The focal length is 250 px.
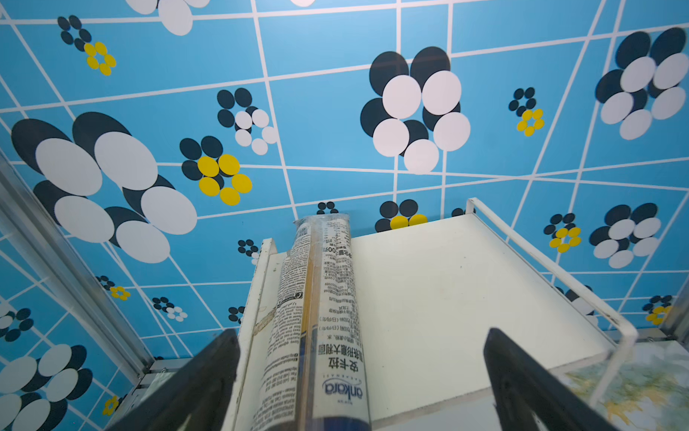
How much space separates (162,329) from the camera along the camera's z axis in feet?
2.026

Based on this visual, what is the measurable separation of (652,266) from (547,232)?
239 millimetres

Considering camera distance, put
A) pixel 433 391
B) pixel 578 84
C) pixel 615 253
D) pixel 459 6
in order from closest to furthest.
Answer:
1. pixel 433 391
2. pixel 459 6
3. pixel 578 84
4. pixel 615 253

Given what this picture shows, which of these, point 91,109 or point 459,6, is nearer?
point 459,6

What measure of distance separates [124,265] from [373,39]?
593mm

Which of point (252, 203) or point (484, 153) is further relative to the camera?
point (252, 203)

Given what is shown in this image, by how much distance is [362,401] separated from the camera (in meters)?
0.171

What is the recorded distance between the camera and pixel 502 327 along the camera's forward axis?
0.703 feet

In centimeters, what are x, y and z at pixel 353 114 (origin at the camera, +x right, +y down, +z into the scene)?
(1.4, -14.0, 36.1)

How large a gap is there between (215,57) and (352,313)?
35.2 centimetres

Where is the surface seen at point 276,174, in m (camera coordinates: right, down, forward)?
(-0.109, -0.065, 0.416)

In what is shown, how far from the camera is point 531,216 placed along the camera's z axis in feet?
1.384

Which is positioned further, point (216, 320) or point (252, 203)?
point (216, 320)

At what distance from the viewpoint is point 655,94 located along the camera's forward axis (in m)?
0.314

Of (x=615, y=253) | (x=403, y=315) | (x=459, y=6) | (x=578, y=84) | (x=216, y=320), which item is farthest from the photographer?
(x=216, y=320)

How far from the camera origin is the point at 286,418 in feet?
0.519

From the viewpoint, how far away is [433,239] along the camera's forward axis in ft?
1.050

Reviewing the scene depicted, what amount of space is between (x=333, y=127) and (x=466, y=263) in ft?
0.820

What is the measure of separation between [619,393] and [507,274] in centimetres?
43.2

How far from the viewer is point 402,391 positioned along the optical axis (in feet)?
0.622

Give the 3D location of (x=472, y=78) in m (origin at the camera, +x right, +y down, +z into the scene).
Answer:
(0.178, -0.178, 0.326)

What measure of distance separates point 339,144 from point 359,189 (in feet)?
0.256

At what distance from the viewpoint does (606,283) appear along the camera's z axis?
482 mm
